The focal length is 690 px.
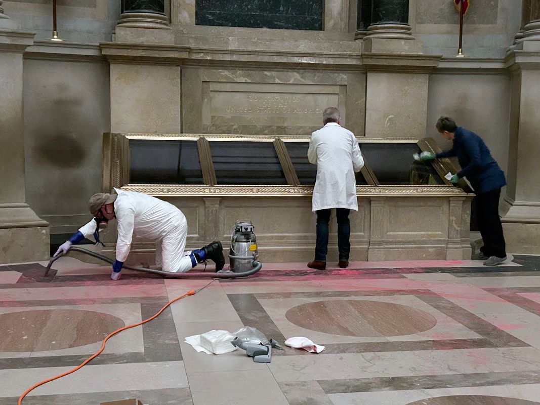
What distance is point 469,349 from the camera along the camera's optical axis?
502 centimetres

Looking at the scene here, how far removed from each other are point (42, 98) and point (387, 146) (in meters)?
4.77

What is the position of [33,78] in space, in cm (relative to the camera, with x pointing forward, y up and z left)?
(947, 170, 324)

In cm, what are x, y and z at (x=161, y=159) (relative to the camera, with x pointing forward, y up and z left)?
(835, 52, 131)

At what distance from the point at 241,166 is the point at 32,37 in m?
2.94

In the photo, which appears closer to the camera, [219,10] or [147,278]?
[147,278]

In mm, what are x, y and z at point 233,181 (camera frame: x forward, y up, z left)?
(8194, 244, 439)

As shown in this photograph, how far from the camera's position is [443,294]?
6.70 meters

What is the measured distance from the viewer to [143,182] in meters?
8.00

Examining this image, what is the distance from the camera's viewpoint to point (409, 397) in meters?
4.06

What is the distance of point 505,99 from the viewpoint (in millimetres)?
10623

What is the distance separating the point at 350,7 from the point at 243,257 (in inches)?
210

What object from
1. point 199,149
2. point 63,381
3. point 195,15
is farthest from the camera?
point 195,15

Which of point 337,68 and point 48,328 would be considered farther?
point 337,68

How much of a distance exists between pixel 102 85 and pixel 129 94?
1.94ft

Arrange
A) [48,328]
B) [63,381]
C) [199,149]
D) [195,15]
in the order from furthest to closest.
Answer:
[195,15], [199,149], [48,328], [63,381]

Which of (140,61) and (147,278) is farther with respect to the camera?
(140,61)

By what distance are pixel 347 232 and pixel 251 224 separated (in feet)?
3.76

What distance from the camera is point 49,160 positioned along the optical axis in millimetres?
9644

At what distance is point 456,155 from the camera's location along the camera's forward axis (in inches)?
339

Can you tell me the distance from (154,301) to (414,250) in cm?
364

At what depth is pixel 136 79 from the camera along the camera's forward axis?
31.0ft

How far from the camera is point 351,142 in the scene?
806 centimetres
